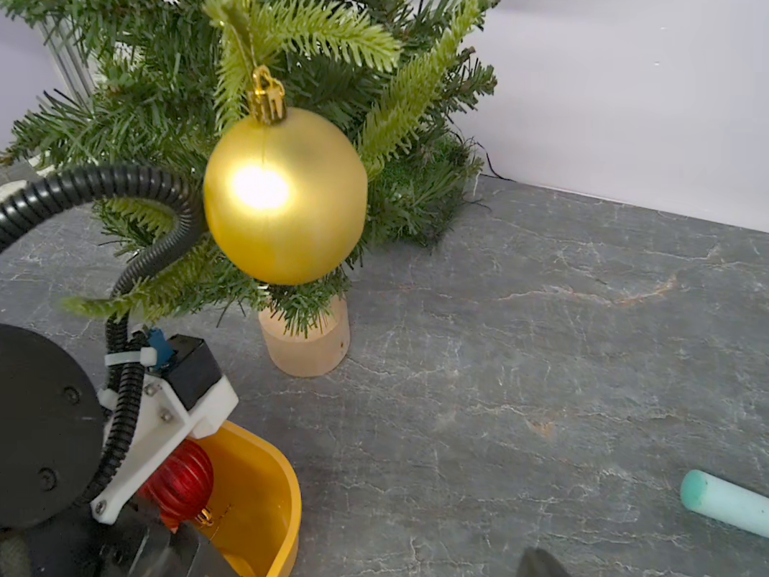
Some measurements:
[request] Moving the matte gold ornament at pixel (284, 170) and the ribbed red ornament at pixel (178, 488) only sideways so that one eclipses the other as seen from the camera, which gets eclipsed, the ribbed red ornament at pixel (178, 488) or the matte gold ornament at pixel (284, 170)?
A. the ribbed red ornament
B. the matte gold ornament
[reply] A
[request] Does a rightward nudge carry the ribbed red ornament at pixel (178, 488) toward the centre or away from the centre of the image?
A. toward the centre
B. away from the centre
[reply] A
[request] If you rotated this photo by 180 degrees, would the ribbed red ornament at pixel (178, 488) be the lower of the two, compared with the matte gold ornament at pixel (284, 170)?
A. yes
B. no
[reply] B
